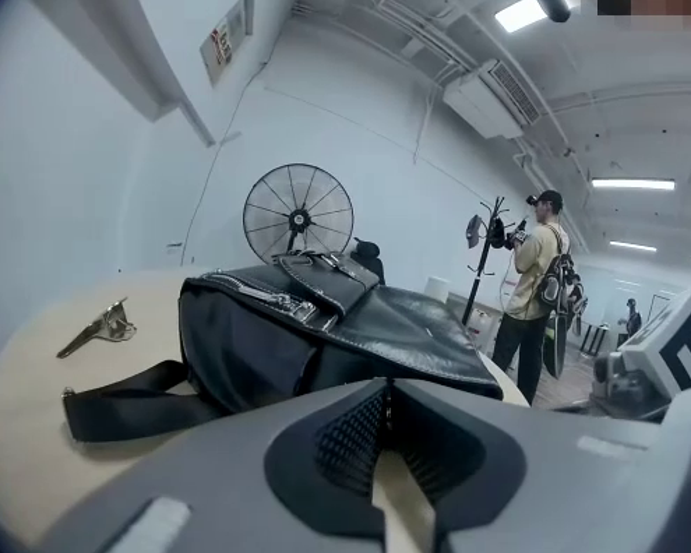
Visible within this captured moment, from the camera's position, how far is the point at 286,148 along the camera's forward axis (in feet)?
5.302

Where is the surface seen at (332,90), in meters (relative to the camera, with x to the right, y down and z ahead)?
(-0.195, -1.738, 1.612)

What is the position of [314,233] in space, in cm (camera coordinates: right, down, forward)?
(-23.2, -31.5, 156.7)

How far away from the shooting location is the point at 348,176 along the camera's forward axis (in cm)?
181.8

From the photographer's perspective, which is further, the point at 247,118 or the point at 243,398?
the point at 247,118

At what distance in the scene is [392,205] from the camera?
2001 millimetres

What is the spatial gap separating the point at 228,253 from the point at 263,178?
0.643 meters

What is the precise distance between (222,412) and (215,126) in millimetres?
1787

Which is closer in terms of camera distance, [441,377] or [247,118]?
[441,377]

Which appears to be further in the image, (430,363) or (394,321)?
(394,321)

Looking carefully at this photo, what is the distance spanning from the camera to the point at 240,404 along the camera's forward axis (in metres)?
0.155

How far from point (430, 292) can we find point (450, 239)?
2.132 m

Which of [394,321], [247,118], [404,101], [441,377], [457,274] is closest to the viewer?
[441,377]

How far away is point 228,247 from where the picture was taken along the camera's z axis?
5.236ft

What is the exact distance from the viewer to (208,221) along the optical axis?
4.950ft

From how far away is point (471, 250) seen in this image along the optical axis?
244.4 centimetres

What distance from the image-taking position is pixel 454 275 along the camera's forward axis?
2404mm

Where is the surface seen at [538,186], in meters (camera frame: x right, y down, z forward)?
(2.996, -1.490, 2.320)

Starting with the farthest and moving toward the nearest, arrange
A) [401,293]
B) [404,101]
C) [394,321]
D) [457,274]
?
[457,274] > [404,101] > [401,293] > [394,321]

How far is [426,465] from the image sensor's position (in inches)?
2.72

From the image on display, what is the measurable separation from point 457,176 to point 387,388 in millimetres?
2800

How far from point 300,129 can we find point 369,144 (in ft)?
2.121

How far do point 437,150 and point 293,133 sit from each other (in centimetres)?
157.8
